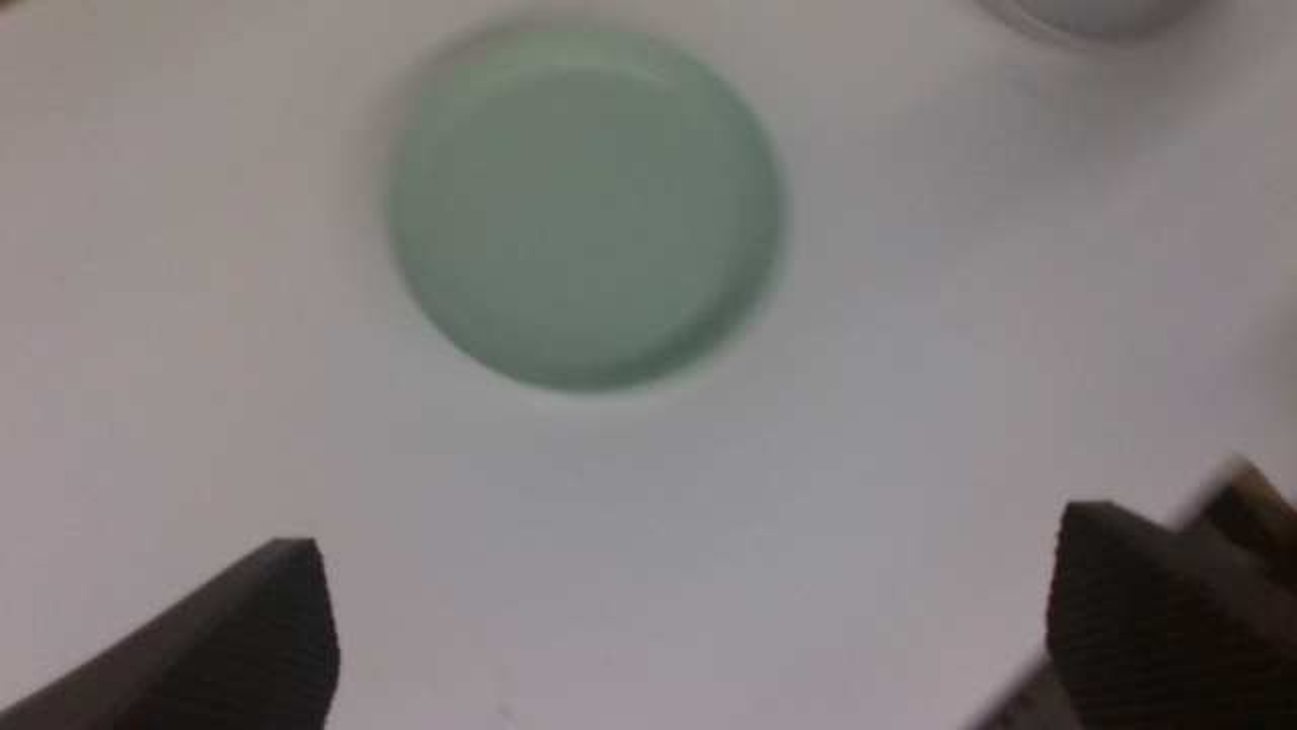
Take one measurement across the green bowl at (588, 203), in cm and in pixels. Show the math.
Real size ~ 19.2 cm
Edges: (388, 206), (785, 206)
Size in the image = 785 - 388 = 397 px
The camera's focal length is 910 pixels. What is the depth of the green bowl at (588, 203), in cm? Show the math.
Depth = focal length * real size / size in the image = 910 * 19.2 / 397 = 44.0 cm
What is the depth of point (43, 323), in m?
0.397
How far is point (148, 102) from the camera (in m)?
0.431
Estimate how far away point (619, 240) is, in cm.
44.4
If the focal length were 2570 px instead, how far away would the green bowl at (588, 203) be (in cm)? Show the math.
Depth = focal length * real size / size in the image = 2570 * 19.2 / 397 = 124.3 cm
